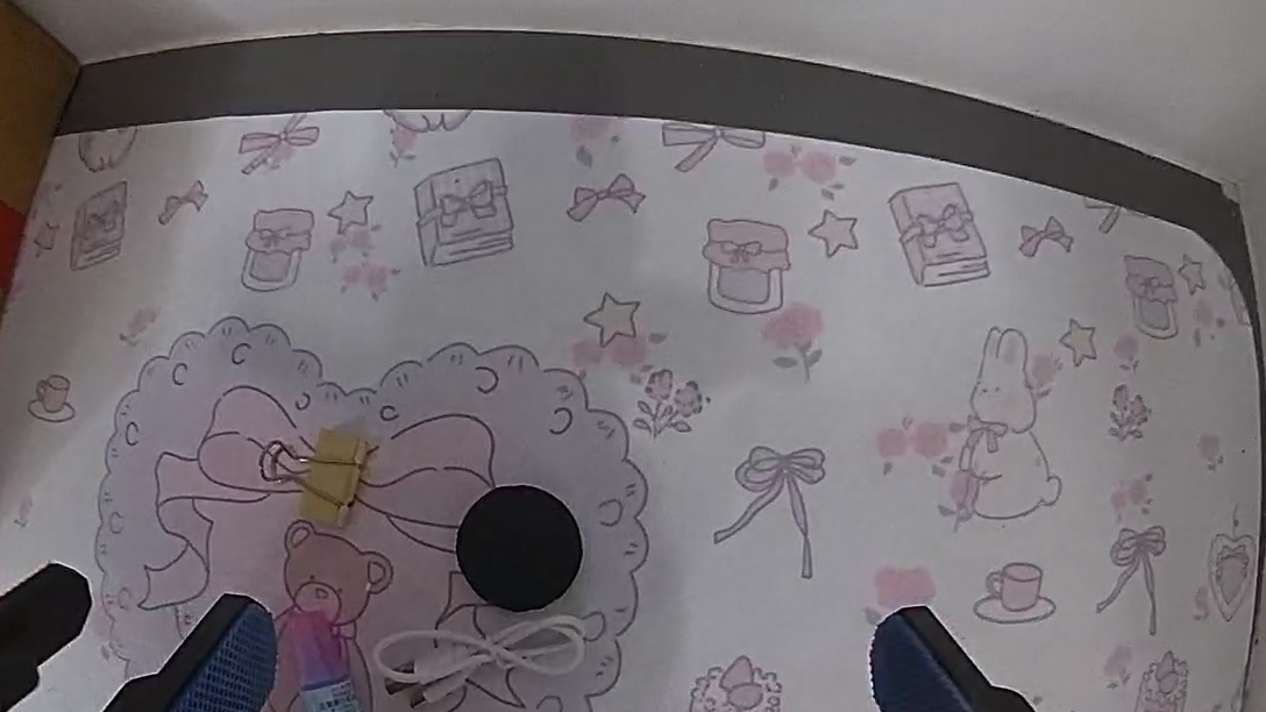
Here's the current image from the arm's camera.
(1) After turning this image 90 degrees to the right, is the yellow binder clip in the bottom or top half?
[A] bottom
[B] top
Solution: [B] top
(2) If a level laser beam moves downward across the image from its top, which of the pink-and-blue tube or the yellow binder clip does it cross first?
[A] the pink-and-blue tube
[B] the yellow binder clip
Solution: [B] the yellow binder clip
